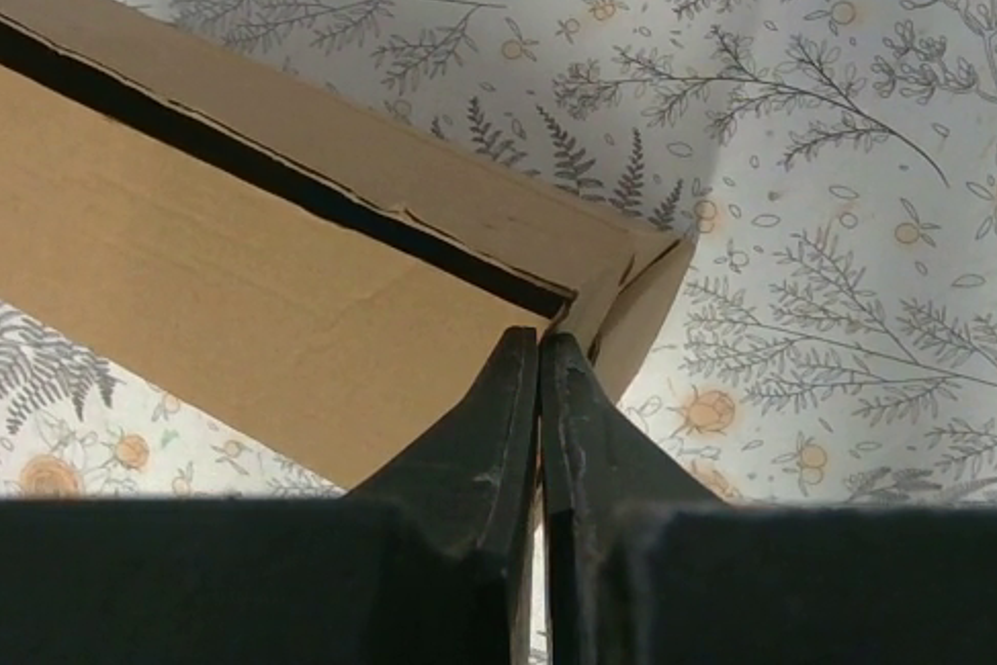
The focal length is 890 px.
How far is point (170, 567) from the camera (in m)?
0.032
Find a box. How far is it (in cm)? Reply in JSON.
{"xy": [267, 246], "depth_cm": 20.5}
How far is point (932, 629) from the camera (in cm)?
3.0
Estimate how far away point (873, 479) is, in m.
0.355
